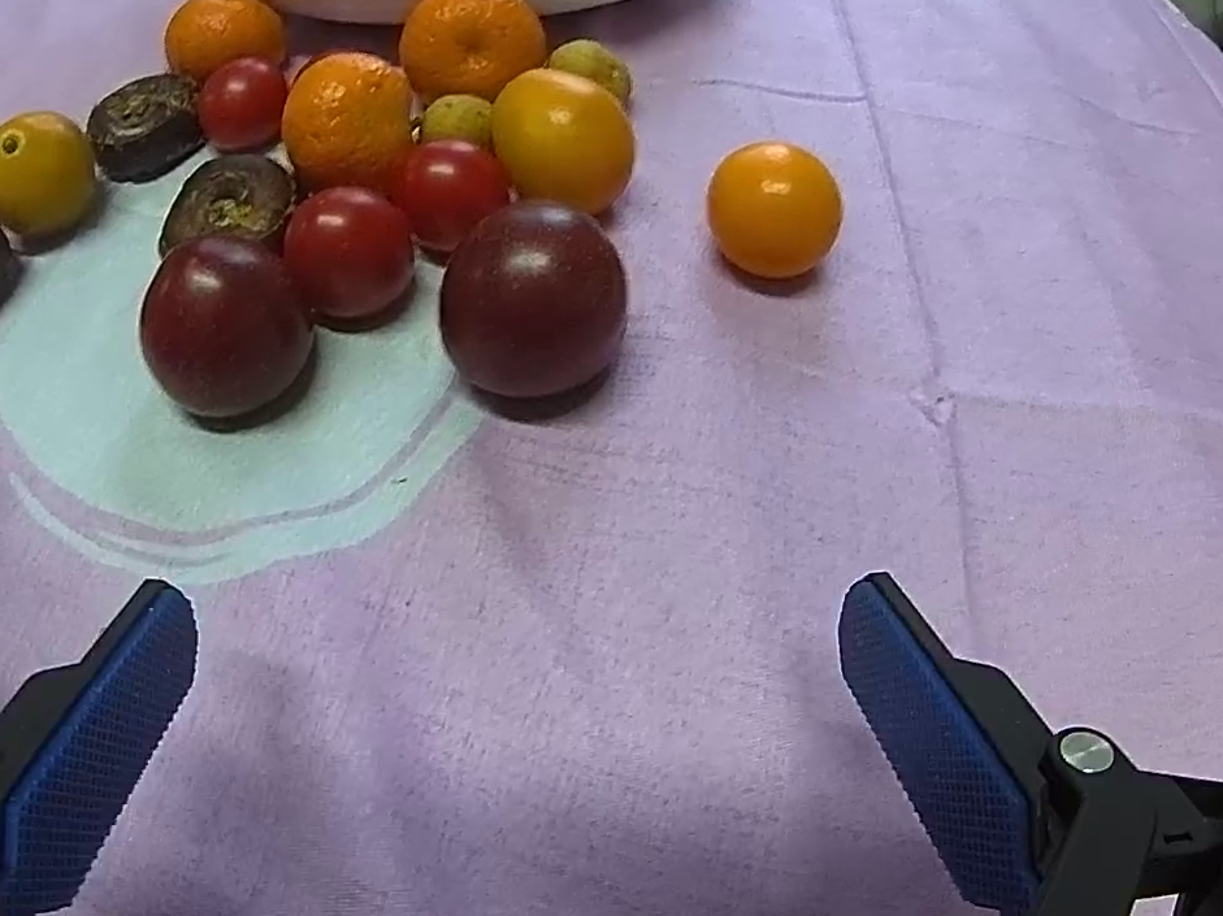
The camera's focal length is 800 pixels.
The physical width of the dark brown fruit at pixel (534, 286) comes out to 37 millimetres.
